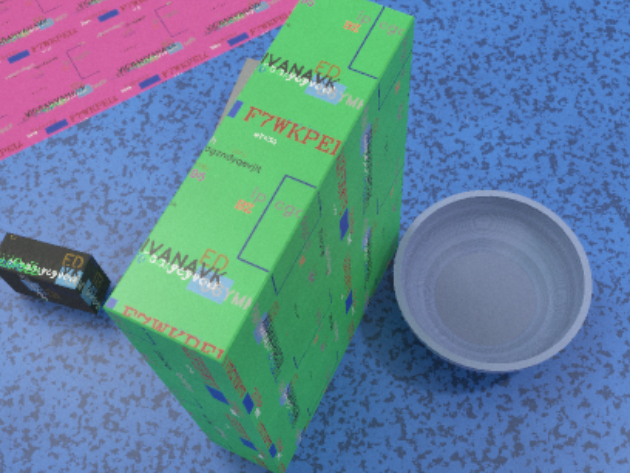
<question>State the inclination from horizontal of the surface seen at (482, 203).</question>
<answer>74°</answer>
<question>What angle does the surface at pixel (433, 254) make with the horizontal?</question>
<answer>44°</answer>
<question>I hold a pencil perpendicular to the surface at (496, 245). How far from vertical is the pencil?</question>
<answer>37°</answer>
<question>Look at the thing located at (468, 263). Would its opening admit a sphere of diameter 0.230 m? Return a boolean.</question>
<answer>false</answer>
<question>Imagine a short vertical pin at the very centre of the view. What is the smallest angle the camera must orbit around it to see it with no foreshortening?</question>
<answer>63°</answer>
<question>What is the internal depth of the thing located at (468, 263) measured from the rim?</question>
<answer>0.034 m</answer>
